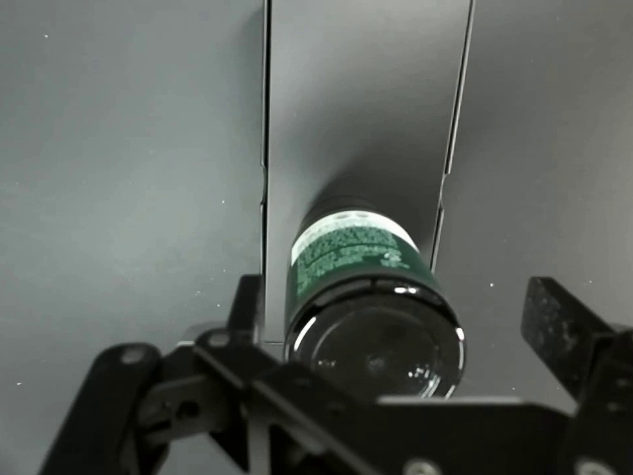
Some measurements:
Checking: how far is the spot at pixel (87, 309) from the spot at pixel (422, 357) in cm? 30.1
Checking: how far is the spot at pixel (173, 320) from the spot at pixel (415, 324) in cm? 26.5
Depth estimate for the spot at pixel (469, 238), please. Answer in cm. 36.2
